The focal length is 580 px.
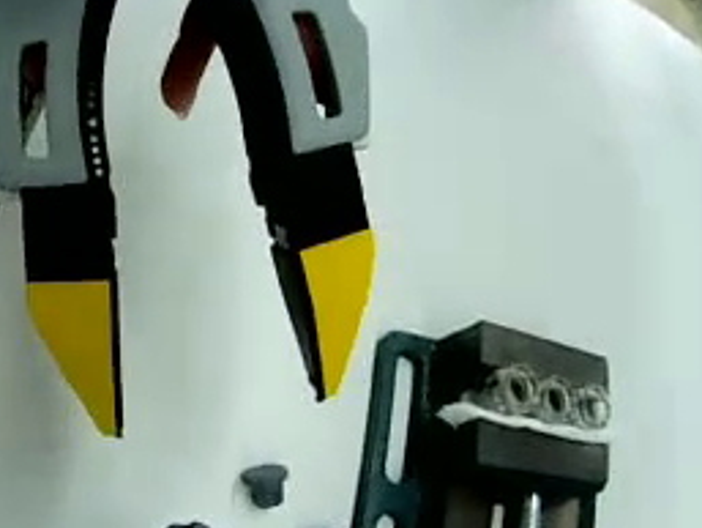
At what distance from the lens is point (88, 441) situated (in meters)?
0.202

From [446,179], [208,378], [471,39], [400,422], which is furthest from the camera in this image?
[471,39]

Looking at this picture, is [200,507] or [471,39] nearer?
[200,507]

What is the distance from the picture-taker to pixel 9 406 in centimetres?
19.5

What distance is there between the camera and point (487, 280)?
314mm

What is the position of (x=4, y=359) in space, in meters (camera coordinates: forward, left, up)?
(0.202, 0.139, -0.039)

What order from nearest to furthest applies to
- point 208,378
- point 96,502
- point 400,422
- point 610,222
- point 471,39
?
point 96,502
point 208,378
point 400,422
point 610,222
point 471,39

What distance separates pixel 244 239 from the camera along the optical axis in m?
0.268

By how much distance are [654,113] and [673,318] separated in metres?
0.224

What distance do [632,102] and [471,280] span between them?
0.312 m

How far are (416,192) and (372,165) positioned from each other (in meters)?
0.028

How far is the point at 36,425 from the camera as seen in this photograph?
0.644 ft

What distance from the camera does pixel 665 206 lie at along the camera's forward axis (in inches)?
16.87

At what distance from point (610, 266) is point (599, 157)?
0.320 feet

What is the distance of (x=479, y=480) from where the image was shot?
0.735 ft

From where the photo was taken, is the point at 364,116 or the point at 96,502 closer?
the point at 364,116

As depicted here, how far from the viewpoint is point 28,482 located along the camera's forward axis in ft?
0.609

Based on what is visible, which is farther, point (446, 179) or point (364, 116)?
point (446, 179)

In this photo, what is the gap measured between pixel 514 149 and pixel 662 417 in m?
0.197

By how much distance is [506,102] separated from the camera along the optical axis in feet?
1.300

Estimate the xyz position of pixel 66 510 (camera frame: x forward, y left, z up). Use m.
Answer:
(0.187, 0.104, -0.096)

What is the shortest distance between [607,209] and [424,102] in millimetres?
154

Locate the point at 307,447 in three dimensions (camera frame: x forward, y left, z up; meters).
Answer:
(0.237, 0.016, -0.077)
